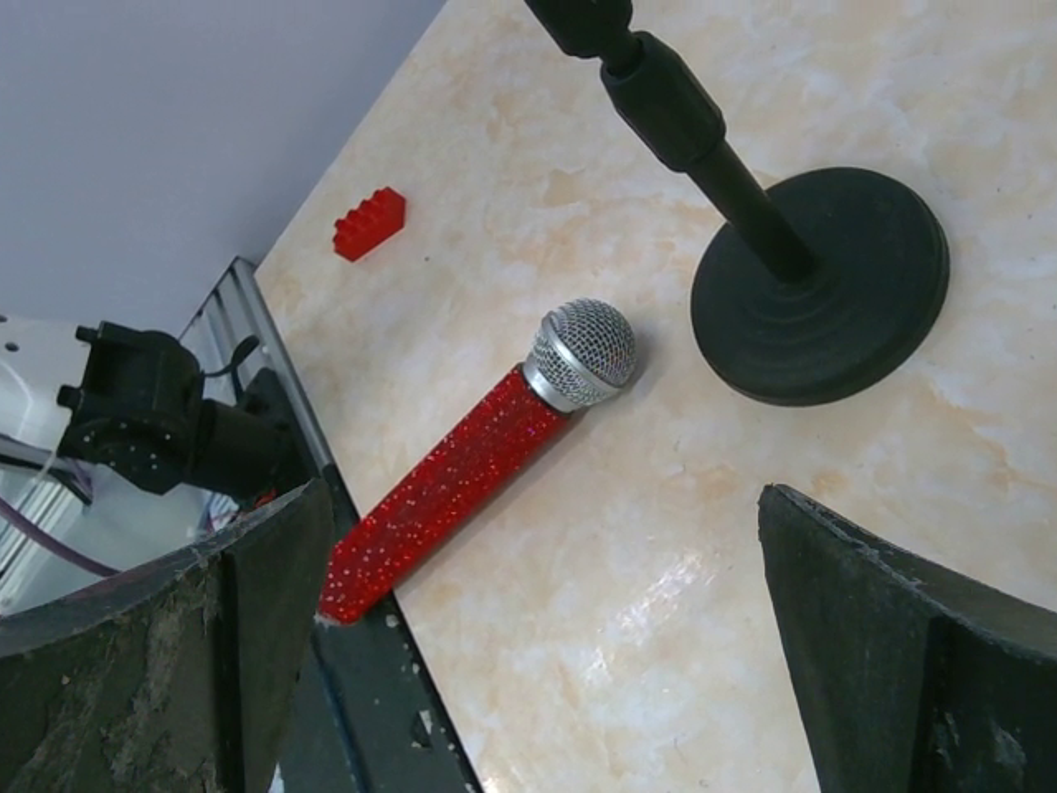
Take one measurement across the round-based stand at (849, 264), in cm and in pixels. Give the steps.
True size ≈ 10.7 cm
Edge pixels: (716, 373), (925, 203)
Size in pixels = √((925 − 716)² + (373 − 203)²) = 269 px
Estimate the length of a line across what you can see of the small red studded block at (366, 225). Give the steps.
True size ≈ 7.0 cm
Edge pixels: (336, 249), (403, 198)
Size in pixels = √((403 − 336)² + (249 − 198)²) = 84 px
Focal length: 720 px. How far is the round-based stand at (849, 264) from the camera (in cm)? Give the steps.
Depth = focal length × true size ÷ size in pixels = 720 × 10.7 ÷ 269 = 28.6 cm
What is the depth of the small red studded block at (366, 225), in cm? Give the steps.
Depth = focal length × true size ÷ size in pixels = 720 × 7.0 ÷ 84 = 60.0 cm
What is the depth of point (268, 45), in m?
0.657
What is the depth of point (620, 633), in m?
0.314
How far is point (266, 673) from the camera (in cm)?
11.4
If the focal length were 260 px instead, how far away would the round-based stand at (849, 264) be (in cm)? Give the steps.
Depth = focal length × true size ÷ size in pixels = 260 × 10.7 ÷ 269 = 10.3 cm
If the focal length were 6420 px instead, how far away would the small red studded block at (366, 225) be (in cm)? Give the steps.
Depth = focal length × true size ÷ size in pixels = 6420 × 7.0 ÷ 84 = 535.0 cm
